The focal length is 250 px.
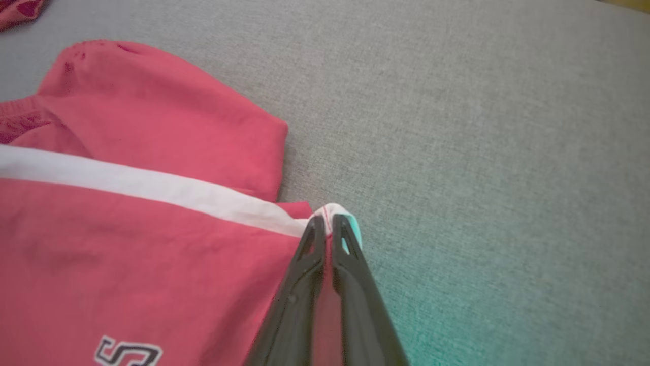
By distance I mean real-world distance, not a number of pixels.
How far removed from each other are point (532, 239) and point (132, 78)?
0.719 ft

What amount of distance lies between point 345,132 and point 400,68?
5.9cm

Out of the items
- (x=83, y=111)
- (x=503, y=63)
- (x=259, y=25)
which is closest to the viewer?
(x=83, y=111)

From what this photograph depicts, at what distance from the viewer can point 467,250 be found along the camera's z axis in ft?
0.375

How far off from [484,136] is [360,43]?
0.331ft

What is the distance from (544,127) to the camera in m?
0.133

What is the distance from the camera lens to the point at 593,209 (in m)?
0.116

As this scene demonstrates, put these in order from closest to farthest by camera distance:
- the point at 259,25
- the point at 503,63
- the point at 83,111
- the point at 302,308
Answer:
the point at 302,308 → the point at 83,111 → the point at 503,63 → the point at 259,25

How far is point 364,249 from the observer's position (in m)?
0.119

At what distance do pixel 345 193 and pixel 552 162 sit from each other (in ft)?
0.355

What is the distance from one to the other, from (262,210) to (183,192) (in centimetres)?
3.6

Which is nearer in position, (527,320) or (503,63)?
(527,320)

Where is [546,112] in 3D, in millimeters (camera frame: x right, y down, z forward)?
(126, -52, 137)

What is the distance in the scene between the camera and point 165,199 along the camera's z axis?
0.110 metres

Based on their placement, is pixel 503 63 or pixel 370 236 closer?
pixel 370 236

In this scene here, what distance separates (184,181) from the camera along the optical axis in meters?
0.111

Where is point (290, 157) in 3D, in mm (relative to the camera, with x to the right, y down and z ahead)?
(-19, -25, 139)

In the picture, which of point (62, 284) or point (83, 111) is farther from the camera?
point (83, 111)

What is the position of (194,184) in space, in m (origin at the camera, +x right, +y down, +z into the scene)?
(-0.058, -0.008, 0.111)

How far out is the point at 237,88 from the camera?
16.1cm

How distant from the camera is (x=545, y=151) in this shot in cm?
12.8

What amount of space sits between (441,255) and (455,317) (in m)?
0.026

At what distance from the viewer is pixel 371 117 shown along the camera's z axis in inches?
5.64
